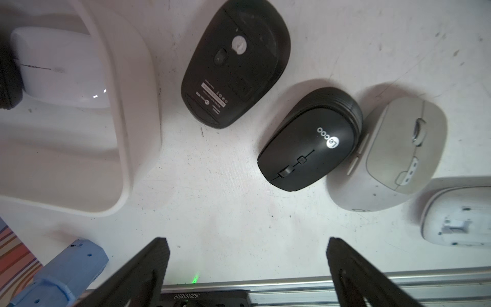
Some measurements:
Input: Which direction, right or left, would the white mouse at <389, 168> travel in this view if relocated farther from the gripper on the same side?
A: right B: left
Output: A
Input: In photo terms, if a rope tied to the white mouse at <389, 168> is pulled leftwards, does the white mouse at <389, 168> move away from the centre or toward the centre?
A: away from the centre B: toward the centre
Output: B
